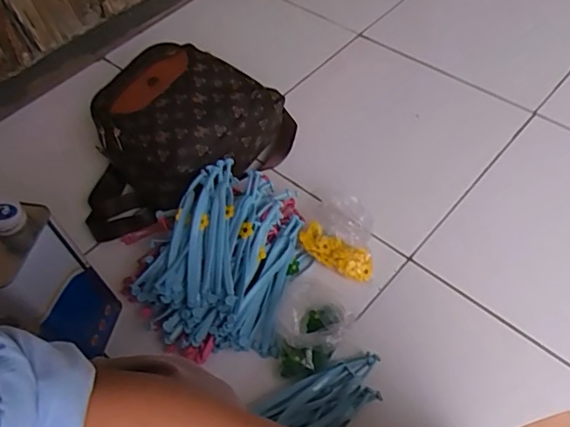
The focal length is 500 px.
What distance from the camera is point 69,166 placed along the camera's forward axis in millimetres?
1022

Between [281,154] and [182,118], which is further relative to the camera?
[281,154]

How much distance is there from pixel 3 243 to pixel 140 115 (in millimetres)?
309

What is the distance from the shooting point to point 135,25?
41.72 inches

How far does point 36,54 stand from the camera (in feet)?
3.100

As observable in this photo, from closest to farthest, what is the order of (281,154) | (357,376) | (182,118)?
(357,376)
(182,118)
(281,154)

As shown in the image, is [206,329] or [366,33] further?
[366,33]

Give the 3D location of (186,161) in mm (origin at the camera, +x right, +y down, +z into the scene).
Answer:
(-145, -76, 736)

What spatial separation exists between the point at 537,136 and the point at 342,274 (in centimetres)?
43.7

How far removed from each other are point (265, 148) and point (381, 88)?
0.268 m

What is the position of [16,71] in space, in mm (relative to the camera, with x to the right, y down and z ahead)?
(-497, -262, 929)

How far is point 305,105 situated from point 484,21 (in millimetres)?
546

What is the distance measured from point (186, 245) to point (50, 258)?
0.546 ft

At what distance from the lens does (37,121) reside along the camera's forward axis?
3.174 feet

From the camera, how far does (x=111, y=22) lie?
103.1cm

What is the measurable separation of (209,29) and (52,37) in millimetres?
323

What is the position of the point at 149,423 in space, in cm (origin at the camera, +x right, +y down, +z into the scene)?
(-7.6, 11.7, 28.1)

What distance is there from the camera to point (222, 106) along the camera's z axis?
2.478 ft

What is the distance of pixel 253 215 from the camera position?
26.45 inches

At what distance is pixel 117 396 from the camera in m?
0.290

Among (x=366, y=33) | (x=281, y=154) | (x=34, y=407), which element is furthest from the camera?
(x=366, y=33)

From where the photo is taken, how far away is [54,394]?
0.864 ft
